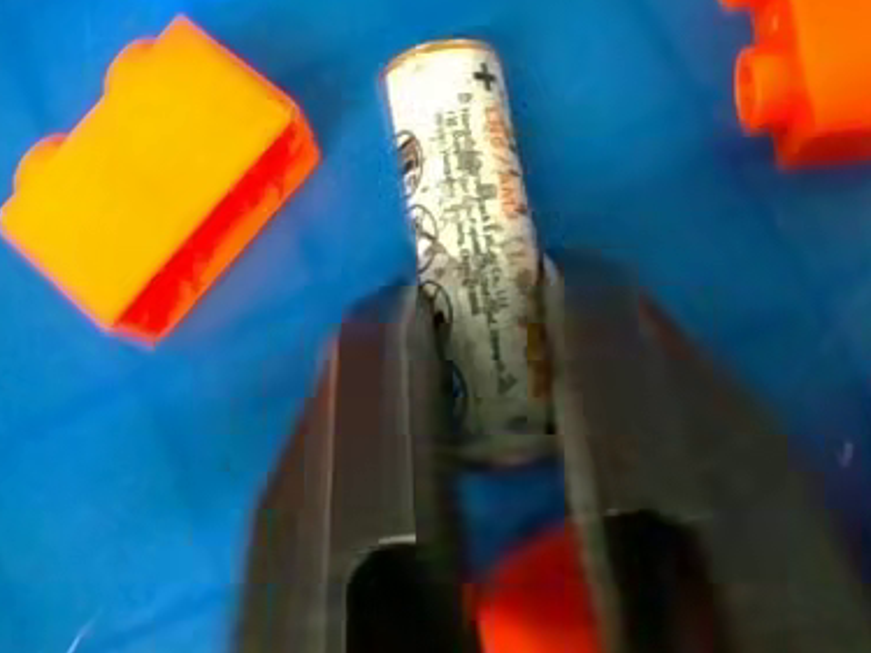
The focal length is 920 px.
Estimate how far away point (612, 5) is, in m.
0.117
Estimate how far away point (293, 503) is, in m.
0.071
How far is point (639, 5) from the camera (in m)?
0.117
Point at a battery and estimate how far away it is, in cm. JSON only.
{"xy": [479, 261], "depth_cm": 9.7}
